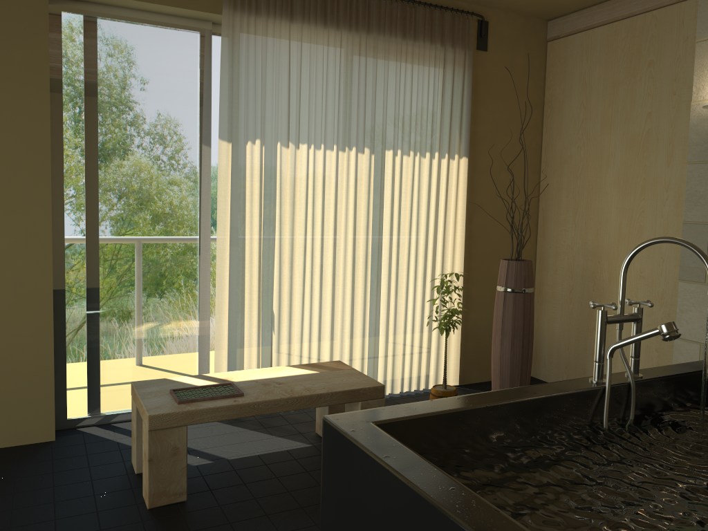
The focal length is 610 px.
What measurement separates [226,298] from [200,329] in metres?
0.31

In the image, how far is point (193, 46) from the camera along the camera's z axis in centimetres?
353

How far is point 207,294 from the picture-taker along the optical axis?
369cm

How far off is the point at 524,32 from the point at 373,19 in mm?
1265

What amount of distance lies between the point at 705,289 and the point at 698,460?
1.80 metres

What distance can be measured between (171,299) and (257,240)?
2.01ft

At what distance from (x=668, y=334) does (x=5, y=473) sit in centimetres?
284

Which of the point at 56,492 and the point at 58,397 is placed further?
the point at 58,397

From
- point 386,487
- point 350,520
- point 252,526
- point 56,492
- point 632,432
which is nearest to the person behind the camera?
point 386,487

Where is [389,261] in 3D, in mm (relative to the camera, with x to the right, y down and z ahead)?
(233, 32, 4016)

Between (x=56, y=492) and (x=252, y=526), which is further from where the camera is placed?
(x=56, y=492)

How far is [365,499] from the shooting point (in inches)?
52.7

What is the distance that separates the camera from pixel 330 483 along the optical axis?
150 cm

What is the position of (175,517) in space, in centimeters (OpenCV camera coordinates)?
(-72, 106, 248)

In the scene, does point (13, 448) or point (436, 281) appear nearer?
point (13, 448)

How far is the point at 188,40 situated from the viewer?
11.5 feet

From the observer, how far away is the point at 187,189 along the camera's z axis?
359 cm

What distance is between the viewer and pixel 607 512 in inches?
51.8

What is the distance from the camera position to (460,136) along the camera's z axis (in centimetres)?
418

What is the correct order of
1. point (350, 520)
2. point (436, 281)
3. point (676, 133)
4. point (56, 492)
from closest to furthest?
point (350, 520) < point (56, 492) < point (676, 133) < point (436, 281)

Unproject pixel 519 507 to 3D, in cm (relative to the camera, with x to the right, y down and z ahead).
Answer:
(36, 55, 133)

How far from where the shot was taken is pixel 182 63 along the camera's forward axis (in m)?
3.51

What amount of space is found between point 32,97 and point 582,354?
3.71 m
